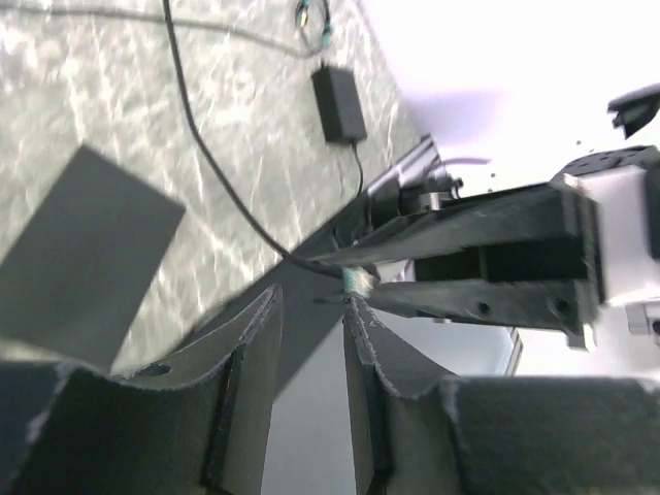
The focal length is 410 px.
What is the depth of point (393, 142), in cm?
71.6
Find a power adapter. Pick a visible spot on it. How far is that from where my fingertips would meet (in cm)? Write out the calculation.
Where the fingertips would meet: pixel (312, 298), depth: about 14.9 cm
Power adapter: pixel (335, 90), depth: about 55.6 cm
Forward = object depth - fingertip depth = 55.6 - 14.9 = 40.7 cm
Right of the fingertips: about 1.6 cm
Down from the fingertips: about -23.8 cm
Straight-line distance = sqrt(forward^2 + right^2 + down^2) = sqrt(40.7^2 + 1.6^2 + (-23.8)^2) = 47.2 cm
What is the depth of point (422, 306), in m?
0.192
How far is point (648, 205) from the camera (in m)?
0.171
